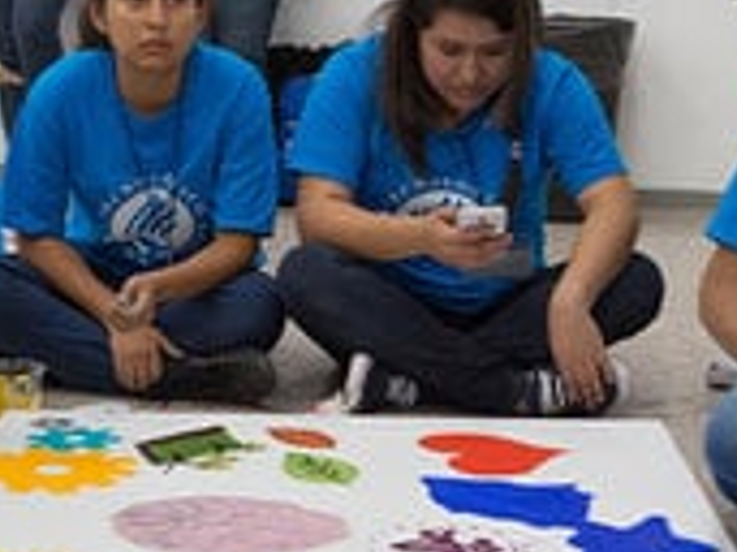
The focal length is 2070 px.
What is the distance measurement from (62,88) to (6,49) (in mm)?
1672

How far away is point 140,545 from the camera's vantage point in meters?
2.12

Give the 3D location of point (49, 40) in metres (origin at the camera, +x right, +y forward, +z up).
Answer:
(-0.68, 4.43, 0.50)

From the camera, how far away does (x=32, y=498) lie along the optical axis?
2276 millimetres

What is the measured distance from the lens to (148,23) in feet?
9.36

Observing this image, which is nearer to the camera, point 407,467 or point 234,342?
point 407,467

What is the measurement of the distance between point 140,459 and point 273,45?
8.03 feet

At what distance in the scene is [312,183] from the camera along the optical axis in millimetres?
2870

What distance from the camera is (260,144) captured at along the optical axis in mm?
2969

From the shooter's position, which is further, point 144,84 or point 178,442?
point 144,84

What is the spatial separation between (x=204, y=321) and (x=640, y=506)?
0.88 m

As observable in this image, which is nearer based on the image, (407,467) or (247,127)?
(407,467)

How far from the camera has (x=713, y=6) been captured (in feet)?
15.5

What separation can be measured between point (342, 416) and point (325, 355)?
525 mm

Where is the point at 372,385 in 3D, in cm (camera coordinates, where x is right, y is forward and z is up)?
(1, 288, -15)

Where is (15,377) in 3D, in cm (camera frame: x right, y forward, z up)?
(-46, 271, -13)

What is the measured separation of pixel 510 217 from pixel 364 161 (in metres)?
0.23

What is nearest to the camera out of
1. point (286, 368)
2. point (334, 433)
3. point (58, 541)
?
point (58, 541)

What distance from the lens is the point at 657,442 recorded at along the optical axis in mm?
2587

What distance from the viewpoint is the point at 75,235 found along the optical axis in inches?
119

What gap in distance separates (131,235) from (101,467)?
648 mm

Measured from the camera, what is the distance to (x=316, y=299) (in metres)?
2.92

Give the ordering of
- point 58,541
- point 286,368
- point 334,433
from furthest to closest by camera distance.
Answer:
point 286,368
point 334,433
point 58,541
